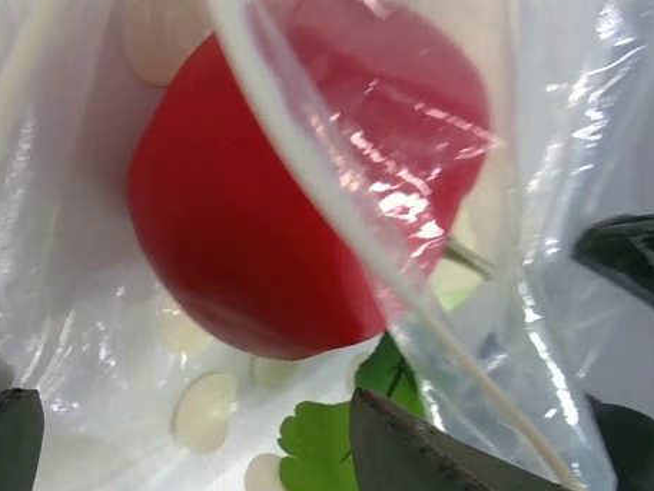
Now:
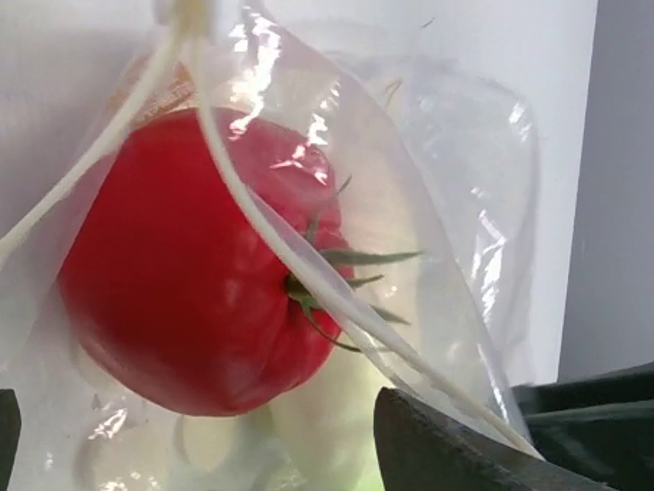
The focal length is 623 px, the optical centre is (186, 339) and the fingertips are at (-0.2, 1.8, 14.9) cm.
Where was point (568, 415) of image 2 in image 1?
[652, 225]
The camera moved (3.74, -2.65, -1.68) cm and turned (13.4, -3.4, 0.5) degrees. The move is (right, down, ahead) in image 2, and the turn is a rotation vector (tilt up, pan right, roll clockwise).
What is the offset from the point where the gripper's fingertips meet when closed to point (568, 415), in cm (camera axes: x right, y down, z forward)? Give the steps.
Same point in image 1: (652, 225)
Lens distortion: small
Corrected for the turn = (652, 225) rotated by (-13.4, 3.4, -0.5) degrees = (704, 366)
Shift in x = 704 - 568 = 136 px
Pixels from centre = 704 - 186 = 518 px
Depth = (focal length * move right - pixels from centre * move ahead) / shift = (623 * 3.74 - 518 * (-1.68)) / 136 = (2330.02 - (-870.24)) / 136 = 3200.26 / 136 = 23.5 cm
Right of the camera ~ 14.8 cm
Down from the camera ~ 2.9 cm
Offset = (right, down, depth) - fingertips = (14.8, 2.9, 23.5) - (-0.2, 1.8, 14.9) = (15.0, 1.1, 8.6) cm
Would closing now pinch that exact spot? no
